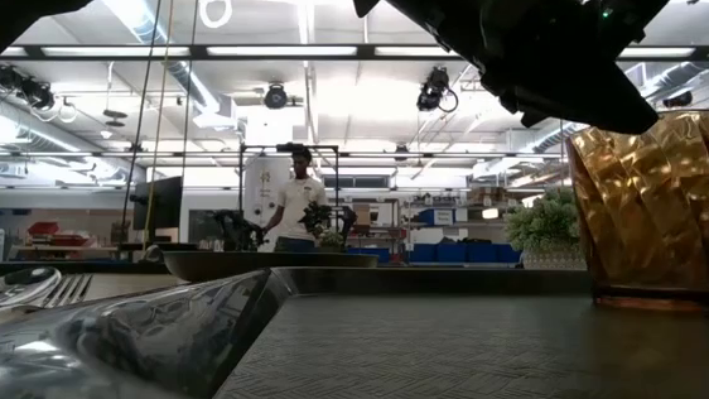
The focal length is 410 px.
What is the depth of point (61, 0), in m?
0.371
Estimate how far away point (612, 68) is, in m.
0.235
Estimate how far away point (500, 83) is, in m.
0.332
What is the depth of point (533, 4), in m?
0.190
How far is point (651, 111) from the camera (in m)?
0.235
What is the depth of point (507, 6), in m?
0.195
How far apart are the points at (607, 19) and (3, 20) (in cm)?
59.7
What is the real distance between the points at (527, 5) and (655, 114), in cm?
11.2
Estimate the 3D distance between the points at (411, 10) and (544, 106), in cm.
11.5
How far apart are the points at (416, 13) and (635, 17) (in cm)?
30.3
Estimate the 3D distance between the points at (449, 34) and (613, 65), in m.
0.099
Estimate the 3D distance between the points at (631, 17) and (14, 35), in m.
0.612
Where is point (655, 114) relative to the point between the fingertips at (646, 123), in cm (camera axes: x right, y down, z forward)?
-0.5, -0.2, -1.2
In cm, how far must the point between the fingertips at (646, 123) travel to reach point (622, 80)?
3.4
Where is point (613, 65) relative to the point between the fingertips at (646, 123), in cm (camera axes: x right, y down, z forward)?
-2.9, -3.0, -1.2
